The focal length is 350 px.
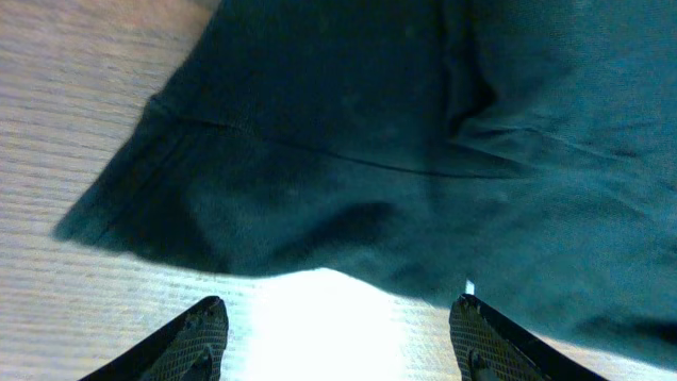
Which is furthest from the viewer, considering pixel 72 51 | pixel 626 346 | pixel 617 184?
pixel 626 346

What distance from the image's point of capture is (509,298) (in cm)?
14.4

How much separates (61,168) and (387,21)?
11.3cm

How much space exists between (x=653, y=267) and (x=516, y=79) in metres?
0.110

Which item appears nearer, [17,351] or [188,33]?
[188,33]

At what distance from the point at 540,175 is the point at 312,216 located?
3.30 inches

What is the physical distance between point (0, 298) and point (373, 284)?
137 mm

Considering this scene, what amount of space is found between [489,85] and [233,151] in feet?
0.280

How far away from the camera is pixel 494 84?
11.0 centimetres

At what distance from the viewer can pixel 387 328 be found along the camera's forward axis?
0.487 ft

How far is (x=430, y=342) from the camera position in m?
0.154

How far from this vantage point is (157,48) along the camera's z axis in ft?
0.334

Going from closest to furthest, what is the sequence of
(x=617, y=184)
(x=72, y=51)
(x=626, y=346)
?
1. (x=72, y=51)
2. (x=617, y=184)
3. (x=626, y=346)

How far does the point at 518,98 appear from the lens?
4.40 inches

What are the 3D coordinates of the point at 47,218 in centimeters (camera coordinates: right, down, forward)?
(-9.9, 1.0, 11.7)

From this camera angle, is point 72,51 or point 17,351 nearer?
point 72,51

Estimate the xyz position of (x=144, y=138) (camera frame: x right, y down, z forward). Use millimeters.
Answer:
(-62, -16, 110)

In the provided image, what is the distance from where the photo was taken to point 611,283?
0.481ft

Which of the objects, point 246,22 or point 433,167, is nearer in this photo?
point 246,22

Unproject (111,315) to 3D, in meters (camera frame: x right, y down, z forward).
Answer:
(-0.088, 0.048, 0.132)

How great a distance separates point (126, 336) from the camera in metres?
0.137

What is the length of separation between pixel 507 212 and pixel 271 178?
8.8 centimetres

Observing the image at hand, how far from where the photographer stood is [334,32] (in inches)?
4.02
